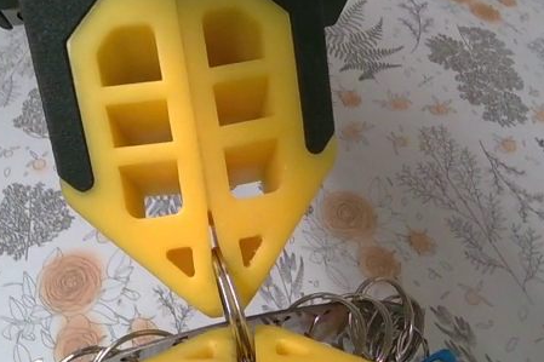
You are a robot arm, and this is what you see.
1. What's the printed rose at pixel x=70, y=281's width? I need it in centimetres.
4.0
2. How far away does the printed rose at pixel x=70, y=281 sit from the point where this was shot? I need it in centimetres.
30.1
